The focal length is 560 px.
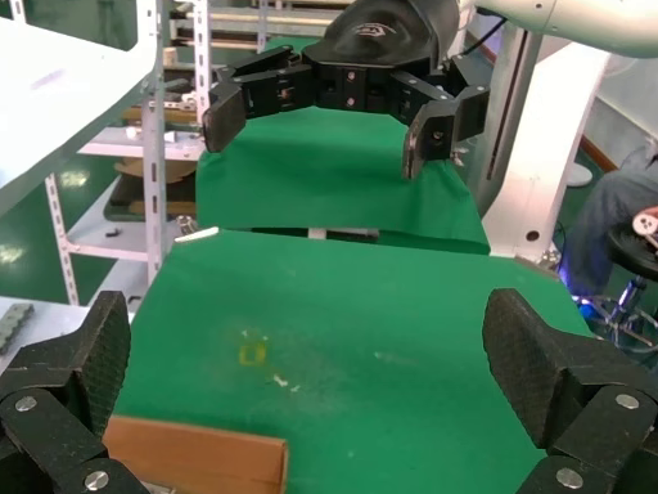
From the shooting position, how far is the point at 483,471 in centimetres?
56.5

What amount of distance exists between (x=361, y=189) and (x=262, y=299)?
2.349 feet

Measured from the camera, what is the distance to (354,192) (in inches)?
56.70

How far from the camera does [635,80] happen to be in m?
3.53

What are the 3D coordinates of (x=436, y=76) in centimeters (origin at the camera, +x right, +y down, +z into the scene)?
(6.0, -9.7, 33.2)

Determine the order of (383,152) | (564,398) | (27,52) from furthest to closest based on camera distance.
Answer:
(383,152) → (27,52) → (564,398)

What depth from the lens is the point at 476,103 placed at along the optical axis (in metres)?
0.29

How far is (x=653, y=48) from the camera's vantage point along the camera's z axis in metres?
0.58

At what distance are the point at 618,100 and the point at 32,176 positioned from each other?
3.87 m

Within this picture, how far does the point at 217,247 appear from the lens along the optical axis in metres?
0.88

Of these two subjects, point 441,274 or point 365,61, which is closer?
point 365,61

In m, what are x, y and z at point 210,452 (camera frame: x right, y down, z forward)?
(-0.111, 0.190, 0.502)

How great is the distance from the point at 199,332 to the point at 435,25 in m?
0.47

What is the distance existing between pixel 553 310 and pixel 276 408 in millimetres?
436

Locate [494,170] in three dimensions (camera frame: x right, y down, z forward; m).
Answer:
(0.539, -0.252, 1.940)

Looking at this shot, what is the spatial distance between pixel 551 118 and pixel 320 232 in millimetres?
831

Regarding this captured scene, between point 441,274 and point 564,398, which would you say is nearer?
point 564,398

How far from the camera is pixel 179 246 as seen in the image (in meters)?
0.87

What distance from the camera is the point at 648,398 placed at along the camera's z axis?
11.2cm

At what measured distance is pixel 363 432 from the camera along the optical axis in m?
0.59

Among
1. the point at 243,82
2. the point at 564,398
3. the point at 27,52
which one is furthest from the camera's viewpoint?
the point at 27,52

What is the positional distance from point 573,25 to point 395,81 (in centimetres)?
35.0

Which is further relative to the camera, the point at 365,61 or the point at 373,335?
the point at 373,335
